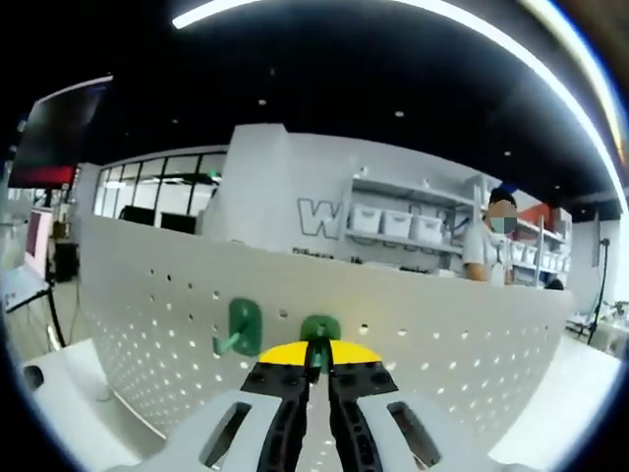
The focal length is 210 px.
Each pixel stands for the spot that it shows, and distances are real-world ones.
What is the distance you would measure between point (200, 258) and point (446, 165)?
3.20 metres

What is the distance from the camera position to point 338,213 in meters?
2.60

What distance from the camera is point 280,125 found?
2.49 m

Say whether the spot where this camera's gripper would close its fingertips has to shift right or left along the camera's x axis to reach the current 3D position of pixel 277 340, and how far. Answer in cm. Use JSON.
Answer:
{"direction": "left", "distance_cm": 3.8}

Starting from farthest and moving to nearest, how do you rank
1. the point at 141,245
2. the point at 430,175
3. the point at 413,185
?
the point at 430,175, the point at 413,185, the point at 141,245

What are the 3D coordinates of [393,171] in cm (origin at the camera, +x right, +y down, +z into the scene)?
(99.3, -95.4, 250.9)

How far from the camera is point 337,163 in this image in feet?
8.47

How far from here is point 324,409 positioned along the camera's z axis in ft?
0.40

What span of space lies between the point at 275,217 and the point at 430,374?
261.6 centimetres

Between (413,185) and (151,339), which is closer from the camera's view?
(151,339)

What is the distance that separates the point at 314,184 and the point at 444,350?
8.664 ft

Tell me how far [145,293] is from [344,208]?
1.90 meters

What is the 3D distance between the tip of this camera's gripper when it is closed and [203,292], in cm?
9.7

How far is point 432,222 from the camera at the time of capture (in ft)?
6.20

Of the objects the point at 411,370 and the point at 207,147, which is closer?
the point at 411,370

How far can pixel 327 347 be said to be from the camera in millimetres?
109

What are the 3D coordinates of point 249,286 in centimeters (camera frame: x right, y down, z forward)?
(-4.5, 2.8, 12.8)

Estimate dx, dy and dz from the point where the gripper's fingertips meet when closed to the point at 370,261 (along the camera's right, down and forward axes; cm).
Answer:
(62.9, 15.8, 239.6)

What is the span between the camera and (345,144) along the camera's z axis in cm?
256.8

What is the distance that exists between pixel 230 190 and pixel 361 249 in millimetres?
1842

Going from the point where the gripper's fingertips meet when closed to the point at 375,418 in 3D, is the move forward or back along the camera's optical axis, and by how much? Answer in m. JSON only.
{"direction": "back", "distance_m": 0.083}

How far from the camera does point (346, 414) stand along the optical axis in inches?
1.92

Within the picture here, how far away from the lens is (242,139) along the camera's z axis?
2490 millimetres

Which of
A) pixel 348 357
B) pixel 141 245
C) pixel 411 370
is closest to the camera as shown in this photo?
pixel 348 357

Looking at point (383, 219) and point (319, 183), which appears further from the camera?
point (319, 183)

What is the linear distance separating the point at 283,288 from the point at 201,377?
0.12 m

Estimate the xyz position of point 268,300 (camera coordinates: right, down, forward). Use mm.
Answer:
(-31, 36, 126)
